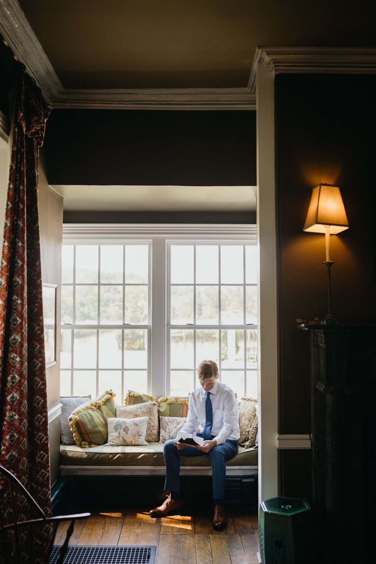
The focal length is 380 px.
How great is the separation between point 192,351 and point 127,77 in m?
2.51

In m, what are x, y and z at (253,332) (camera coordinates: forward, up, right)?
(3.96, -0.52, 0.68)

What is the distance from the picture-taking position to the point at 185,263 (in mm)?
4012

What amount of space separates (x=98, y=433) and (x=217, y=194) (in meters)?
2.29

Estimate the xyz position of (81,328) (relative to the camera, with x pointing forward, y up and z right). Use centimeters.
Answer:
(392, -47, -108)

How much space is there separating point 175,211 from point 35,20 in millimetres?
2024

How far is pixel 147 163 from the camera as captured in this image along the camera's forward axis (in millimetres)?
3027

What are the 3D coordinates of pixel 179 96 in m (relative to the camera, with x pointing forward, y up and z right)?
(2.95, 1.43, -0.06)

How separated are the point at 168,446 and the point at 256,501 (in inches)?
32.9

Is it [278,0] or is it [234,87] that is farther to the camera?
[234,87]

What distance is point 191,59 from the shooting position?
8.36 ft

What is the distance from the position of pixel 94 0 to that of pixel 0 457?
8.24ft

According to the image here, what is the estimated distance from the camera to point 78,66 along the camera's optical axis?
8.70 ft

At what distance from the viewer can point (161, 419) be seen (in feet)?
11.4

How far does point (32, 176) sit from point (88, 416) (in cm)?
203

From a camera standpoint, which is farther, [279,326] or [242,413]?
[242,413]

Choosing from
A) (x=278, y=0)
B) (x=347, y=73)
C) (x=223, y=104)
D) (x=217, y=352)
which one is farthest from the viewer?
(x=217, y=352)

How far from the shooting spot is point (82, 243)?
3.98m

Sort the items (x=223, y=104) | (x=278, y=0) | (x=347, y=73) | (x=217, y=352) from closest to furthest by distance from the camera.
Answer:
(x=278, y=0) → (x=347, y=73) → (x=223, y=104) → (x=217, y=352)

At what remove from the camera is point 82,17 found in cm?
222

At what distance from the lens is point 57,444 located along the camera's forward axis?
3.17 meters

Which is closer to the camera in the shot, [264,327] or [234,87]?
[264,327]

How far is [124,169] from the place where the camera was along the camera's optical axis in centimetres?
302
